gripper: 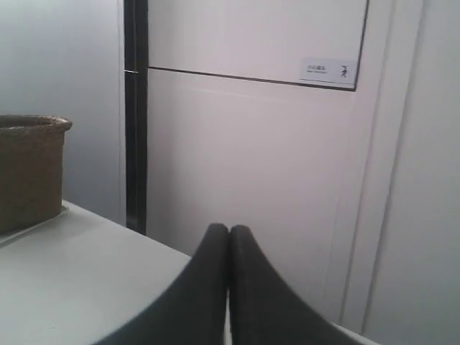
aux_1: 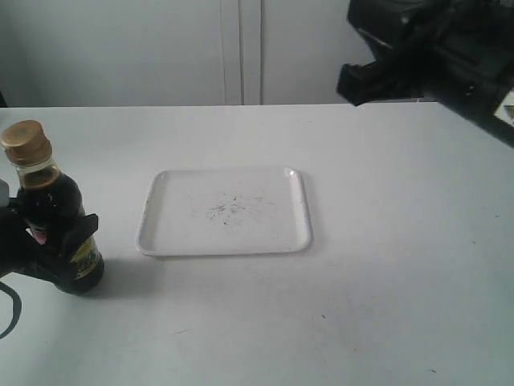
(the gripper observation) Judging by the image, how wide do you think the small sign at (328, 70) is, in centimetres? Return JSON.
{"value_cm": 7.2}
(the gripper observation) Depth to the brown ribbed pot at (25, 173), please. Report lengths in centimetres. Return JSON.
{"value_cm": 80.1}
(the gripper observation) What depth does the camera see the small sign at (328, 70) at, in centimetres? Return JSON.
{"value_cm": 97.6}
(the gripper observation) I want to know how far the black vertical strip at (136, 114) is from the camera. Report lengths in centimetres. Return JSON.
{"value_cm": 135.3}
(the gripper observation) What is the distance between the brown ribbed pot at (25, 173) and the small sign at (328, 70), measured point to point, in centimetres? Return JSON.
{"value_cm": 79.7}
